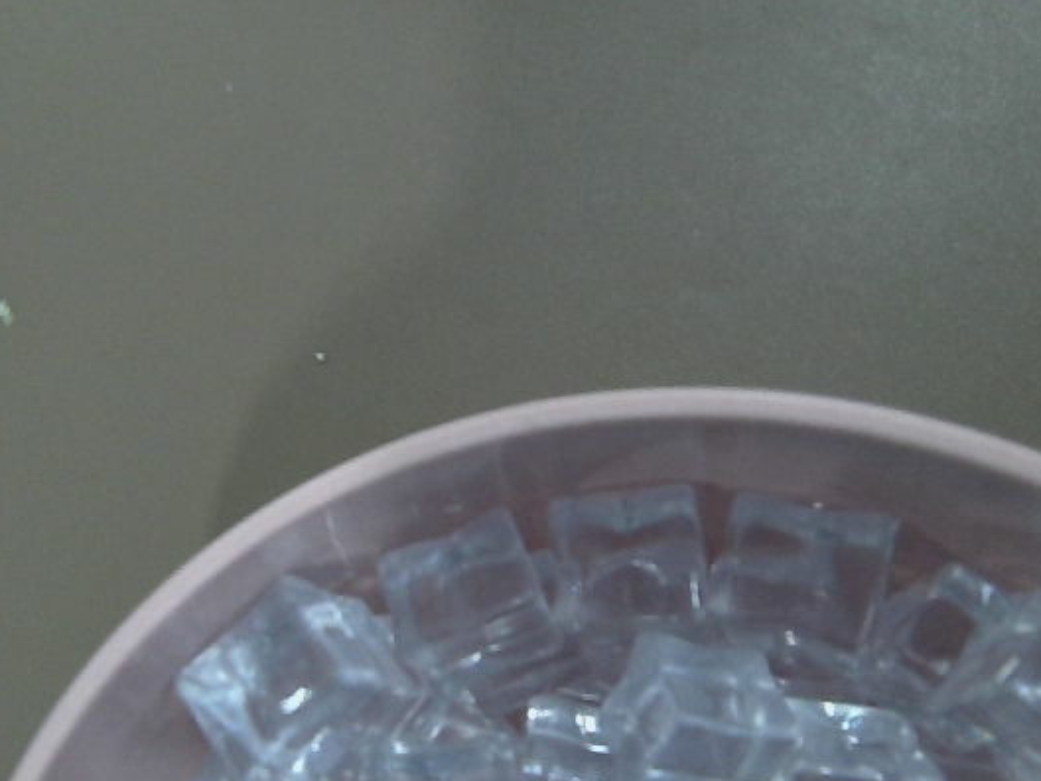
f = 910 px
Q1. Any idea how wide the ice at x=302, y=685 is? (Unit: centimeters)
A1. About 3.7 cm.

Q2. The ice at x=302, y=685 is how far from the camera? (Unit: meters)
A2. About 0.171 m.

